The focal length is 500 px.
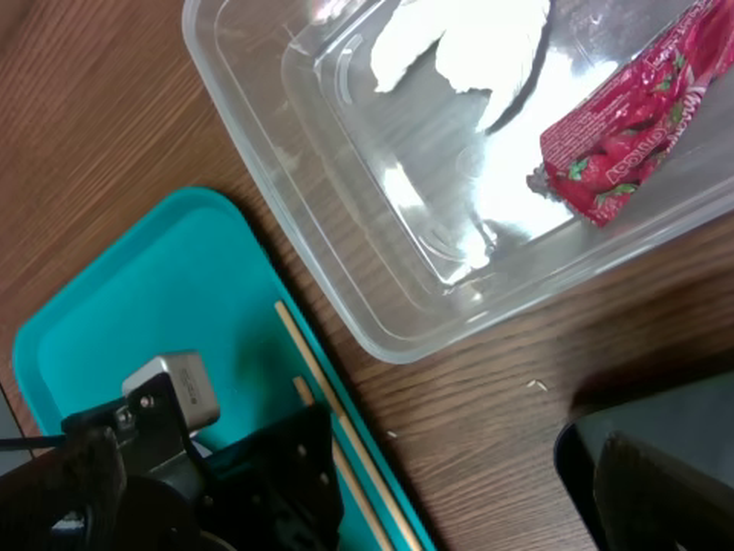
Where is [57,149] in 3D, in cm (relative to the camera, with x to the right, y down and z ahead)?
(-25.5, -10.4, 40.0)

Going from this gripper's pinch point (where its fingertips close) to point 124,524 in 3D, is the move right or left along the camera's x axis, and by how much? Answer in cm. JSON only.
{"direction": "left", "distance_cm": 7.0}

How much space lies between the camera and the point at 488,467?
12.02 inches

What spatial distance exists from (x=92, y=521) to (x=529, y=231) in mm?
242

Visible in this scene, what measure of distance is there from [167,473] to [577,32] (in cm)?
29.0

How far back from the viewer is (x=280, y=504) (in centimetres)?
23.0

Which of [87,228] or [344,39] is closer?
[344,39]

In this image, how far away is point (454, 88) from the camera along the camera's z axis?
25.8 centimetres

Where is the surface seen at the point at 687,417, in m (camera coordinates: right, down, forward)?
(0.163, 0.072, 0.255)

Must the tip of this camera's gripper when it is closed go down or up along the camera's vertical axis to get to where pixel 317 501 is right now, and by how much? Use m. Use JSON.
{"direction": "down", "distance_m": 0.079}

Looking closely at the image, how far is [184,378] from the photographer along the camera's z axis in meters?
0.246

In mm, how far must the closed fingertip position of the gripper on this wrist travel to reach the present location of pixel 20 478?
54

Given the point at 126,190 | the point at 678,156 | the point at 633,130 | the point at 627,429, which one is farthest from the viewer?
the point at 126,190

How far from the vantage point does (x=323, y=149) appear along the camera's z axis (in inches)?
11.75

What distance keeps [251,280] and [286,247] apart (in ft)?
0.123

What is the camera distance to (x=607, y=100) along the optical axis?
22.8 centimetres

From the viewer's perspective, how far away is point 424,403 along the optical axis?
0.314 metres

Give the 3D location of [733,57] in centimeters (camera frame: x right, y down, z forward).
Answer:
(15.8, -9.4, 21.6)

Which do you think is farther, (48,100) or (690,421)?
(48,100)

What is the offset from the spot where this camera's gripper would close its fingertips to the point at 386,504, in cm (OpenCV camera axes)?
(1.5, 11.8, 23.5)

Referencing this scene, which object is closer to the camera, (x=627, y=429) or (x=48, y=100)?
(x=627, y=429)

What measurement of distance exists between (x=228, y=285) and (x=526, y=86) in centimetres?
23.1

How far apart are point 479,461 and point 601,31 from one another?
0.246 meters

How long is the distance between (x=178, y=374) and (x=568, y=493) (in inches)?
8.65

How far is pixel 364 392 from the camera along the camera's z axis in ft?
1.078

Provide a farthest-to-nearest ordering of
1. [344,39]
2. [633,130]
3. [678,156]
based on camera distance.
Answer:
1. [344,39]
2. [678,156]
3. [633,130]

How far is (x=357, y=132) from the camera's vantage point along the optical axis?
298 mm
